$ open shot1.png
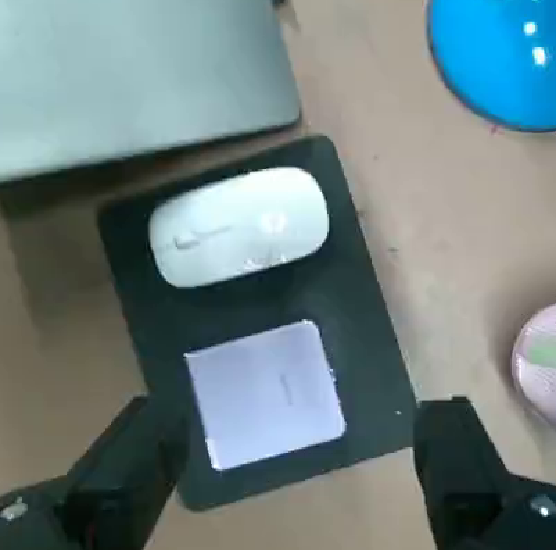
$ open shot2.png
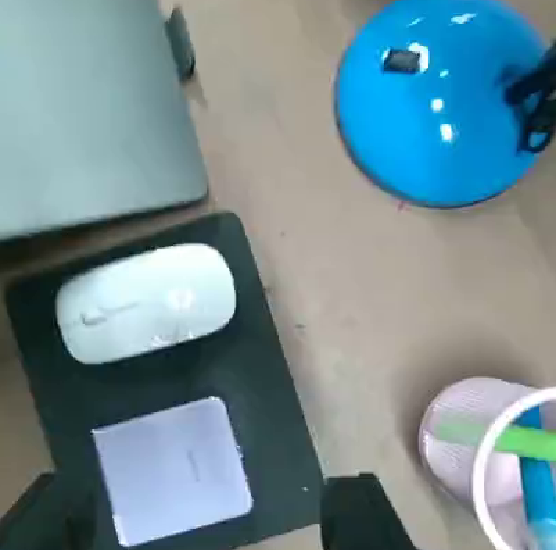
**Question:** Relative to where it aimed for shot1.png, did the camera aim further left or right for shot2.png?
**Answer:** right

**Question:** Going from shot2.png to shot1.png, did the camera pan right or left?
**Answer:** left

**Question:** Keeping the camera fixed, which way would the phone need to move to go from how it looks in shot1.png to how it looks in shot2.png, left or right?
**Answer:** left

